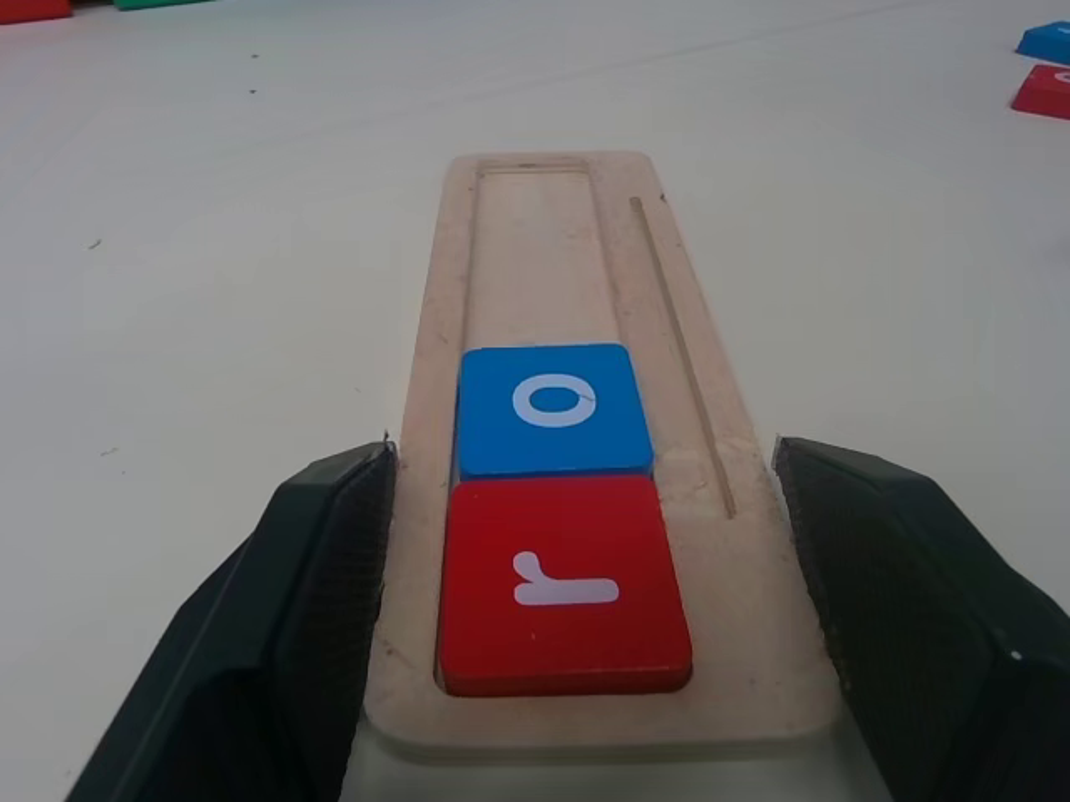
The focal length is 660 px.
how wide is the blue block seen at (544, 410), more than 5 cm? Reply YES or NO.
NO

